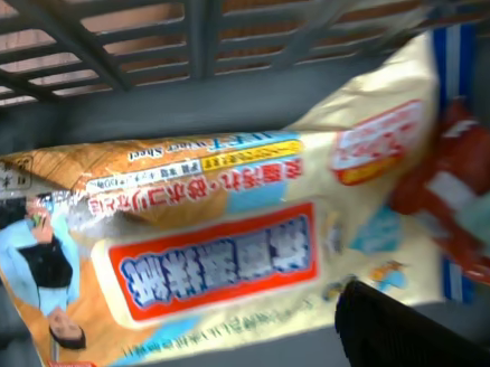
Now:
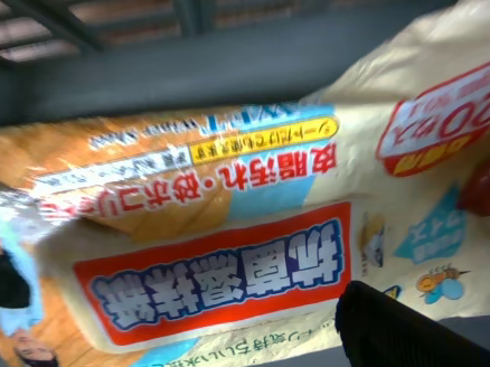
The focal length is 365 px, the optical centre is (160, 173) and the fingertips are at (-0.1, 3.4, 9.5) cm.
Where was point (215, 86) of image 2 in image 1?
[214, 120]
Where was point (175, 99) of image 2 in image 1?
[183, 127]
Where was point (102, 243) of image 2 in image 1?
[132, 231]
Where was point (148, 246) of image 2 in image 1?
[167, 233]
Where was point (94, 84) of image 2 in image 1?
[121, 116]
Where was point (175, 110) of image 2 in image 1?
[187, 135]
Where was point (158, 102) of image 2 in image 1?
[169, 130]
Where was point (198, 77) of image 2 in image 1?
[201, 112]
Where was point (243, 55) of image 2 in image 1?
[235, 97]
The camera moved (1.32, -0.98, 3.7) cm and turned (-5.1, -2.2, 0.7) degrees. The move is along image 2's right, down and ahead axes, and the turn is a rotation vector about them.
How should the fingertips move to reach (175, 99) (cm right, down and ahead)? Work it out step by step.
Match in image 1: (183, 127)
Lens distortion: small
With the camera's turn undone = (183, 127) rotated by (5.1, 2.2, -0.7) degrees = (197, 93)
Shift in x = 197 - 175 = 22 px
Pixels from centre = 197 - 160 = 37 px
Depth = (focal length * move right - pixels from centre * move ahead) / shift = (365 * 1.32 - 37 * 3.7) / 22 = (481.8 - 136.9) / 22 = 344.9 / 22 = 15.7 cm
Right of the camera = (x - centre x) * depth / focal length = (175 - 160) * 15.7 / 365 = 0.6 cm
Down from the camera = (y - centre y) * depth / focal length = (99 - 173) * 15.7 / 365 = -3.2 cm
Offset = (right, down, depth) - fingertips = (0.6, -3.2, 15.7) - (-0.1, 3.4, 9.5) = (0.7, -6.6, 6.2) cm
Between the fingers? no
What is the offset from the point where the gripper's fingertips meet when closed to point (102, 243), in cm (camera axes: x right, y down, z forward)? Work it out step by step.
Match in image 1: (132, 231)
Lens distortion: small
With the camera's turn undone = (132, 231) rotated by (5.1, 2.2, -0.7) degrees = (147, 198)
Shift in x = 147 - 102 = 45 px
Pixels from centre = 147 - 160 = -13 px
Depth = (focal length * move right - pixels from centre * move ahead) / shift = (365 * 1.32 - (-13) * 3.7) / 45 = (481.8 - (-48.1)) / 45 = 529.9 / 45 = 11.8 cm
Right of the camera = (x - centre x) * depth / focal length = (102 - 160) * 11.8 / 365 = -1.9 cm
Down from the camera = (y - centre y) * depth / focal length = (243 - 173) * 11.8 / 365 = 2.3 cm
Offset = (right, down, depth) - fingertips = (-1.9, 2.3, 11.8) - (-0.1, 3.4, 9.5) = (-1.8, -1.1, 2.3) cm
Between the fingers? no
